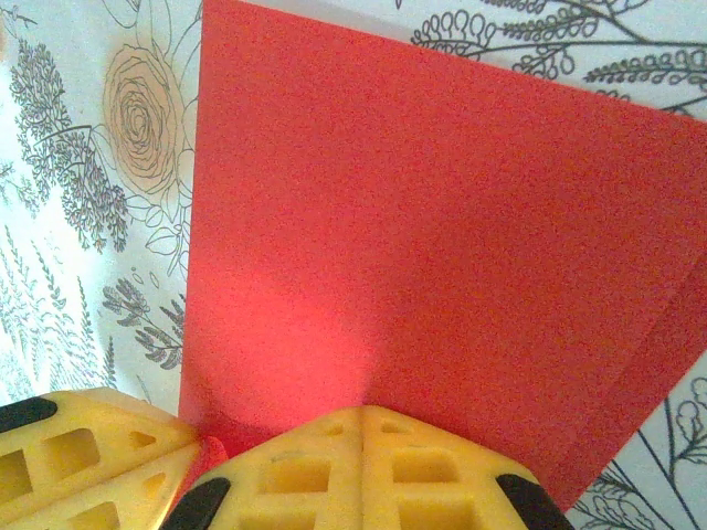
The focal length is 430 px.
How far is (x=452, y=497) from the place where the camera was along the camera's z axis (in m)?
0.058

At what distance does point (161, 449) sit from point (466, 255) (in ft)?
0.315

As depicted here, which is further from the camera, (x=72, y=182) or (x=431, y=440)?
(x=72, y=182)

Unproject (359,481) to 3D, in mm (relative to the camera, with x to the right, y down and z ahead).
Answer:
(0, 32, 64)

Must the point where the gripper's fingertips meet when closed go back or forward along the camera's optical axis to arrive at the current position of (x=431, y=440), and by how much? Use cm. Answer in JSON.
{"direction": "back", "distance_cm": 1.9}

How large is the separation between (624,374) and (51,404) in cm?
12.4

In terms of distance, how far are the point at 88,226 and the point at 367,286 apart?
0.120 m

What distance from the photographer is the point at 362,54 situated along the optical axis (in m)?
0.073

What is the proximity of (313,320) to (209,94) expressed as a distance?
5.7 centimetres

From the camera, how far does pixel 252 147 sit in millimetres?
94

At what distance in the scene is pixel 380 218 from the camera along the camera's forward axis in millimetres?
78

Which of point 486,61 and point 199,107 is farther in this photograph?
point 199,107

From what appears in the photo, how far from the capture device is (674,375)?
0.190ft

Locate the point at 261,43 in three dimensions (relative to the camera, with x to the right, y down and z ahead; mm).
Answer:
(-19, -44, 85)

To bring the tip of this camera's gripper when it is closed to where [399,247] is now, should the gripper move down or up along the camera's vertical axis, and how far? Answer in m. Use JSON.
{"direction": "up", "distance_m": 0.039}

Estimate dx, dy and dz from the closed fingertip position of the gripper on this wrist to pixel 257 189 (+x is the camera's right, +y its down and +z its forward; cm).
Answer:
(-2.3, -5.2, 0.2)

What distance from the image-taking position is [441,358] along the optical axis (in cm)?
7.8

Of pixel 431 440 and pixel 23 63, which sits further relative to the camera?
pixel 23 63

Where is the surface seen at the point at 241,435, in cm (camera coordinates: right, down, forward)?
(-3.3, 4.9, 12.2)

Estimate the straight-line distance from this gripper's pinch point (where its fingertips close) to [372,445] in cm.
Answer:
2.1

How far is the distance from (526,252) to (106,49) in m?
0.124

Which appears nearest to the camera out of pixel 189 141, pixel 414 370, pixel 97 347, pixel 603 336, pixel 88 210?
pixel 603 336

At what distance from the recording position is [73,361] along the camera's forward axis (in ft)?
0.637

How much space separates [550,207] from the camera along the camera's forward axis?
6.1cm

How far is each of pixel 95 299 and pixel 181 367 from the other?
0.187ft

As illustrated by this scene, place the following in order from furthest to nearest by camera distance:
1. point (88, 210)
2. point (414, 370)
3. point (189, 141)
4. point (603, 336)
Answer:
point (88, 210) → point (189, 141) → point (414, 370) → point (603, 336)

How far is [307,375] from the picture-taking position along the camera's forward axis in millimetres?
101
